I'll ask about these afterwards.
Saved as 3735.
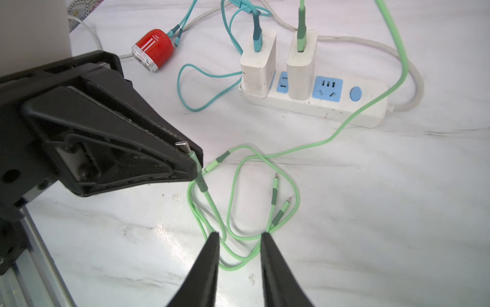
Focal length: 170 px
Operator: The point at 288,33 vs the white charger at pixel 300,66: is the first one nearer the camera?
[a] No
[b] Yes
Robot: a
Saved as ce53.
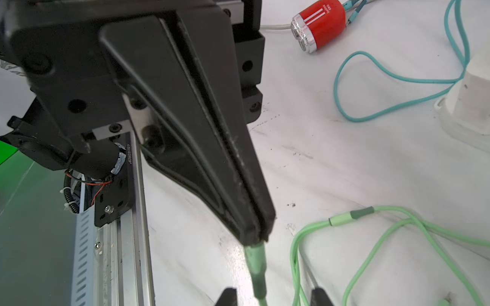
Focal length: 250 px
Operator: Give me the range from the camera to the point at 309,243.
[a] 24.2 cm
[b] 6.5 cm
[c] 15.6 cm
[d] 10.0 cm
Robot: a
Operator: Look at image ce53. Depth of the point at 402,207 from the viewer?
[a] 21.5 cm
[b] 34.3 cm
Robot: a
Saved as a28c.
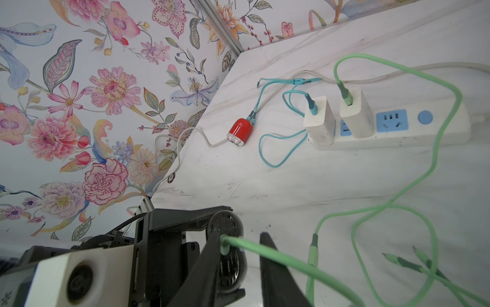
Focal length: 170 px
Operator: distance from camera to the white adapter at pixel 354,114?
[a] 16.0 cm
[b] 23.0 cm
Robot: b
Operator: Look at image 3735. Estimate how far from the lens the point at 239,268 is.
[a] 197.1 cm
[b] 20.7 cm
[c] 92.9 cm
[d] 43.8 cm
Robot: b
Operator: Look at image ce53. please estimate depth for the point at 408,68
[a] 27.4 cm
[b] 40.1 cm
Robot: a
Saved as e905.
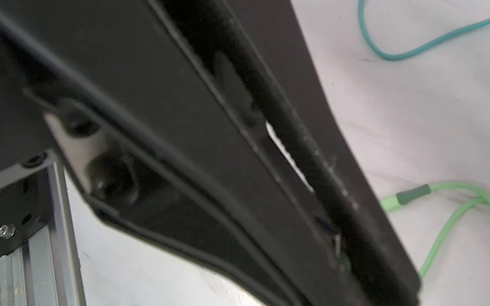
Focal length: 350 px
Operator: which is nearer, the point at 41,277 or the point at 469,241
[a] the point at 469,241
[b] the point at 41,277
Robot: a
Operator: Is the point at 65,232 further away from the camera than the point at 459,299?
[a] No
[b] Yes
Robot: b
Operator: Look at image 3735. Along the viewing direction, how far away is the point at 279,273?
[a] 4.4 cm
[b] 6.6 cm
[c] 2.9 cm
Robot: b
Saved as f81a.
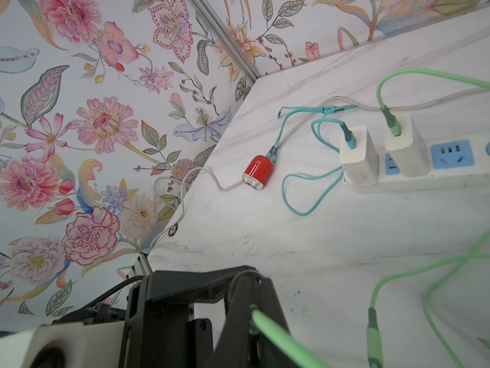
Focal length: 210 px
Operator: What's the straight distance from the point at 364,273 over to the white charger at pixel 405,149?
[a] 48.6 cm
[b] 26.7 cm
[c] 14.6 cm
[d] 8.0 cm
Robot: c
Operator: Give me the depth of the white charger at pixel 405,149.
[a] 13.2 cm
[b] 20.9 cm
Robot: b
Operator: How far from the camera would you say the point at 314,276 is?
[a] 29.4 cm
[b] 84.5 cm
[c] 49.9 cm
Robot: a
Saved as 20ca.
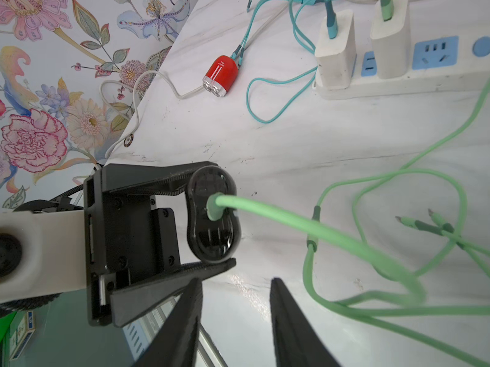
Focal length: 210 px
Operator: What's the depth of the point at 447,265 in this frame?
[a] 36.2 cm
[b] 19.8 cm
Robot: b
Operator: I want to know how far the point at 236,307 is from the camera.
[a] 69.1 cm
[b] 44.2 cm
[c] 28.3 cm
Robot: c
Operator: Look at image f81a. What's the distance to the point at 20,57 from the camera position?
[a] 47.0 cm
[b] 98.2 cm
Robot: a
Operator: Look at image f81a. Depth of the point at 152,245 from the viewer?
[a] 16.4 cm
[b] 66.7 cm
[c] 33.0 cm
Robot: b
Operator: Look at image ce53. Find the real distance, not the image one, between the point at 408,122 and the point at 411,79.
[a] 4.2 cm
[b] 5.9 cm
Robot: a
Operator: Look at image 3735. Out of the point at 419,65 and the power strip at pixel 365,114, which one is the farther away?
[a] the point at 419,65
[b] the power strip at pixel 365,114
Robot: a
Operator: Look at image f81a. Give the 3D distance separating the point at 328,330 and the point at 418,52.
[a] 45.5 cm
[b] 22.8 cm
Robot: a
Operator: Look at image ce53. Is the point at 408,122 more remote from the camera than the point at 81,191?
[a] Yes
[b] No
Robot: b
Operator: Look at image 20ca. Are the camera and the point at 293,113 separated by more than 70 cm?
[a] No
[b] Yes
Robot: a
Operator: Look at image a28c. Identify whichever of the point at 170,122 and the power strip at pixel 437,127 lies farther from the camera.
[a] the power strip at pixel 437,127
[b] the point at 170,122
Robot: b
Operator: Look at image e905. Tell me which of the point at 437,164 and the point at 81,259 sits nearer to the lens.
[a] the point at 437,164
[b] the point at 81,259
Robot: a
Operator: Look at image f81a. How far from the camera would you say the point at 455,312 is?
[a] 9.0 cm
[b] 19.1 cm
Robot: b
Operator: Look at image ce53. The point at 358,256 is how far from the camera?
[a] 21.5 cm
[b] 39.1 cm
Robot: a
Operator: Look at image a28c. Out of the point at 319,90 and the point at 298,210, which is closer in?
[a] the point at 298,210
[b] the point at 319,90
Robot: a
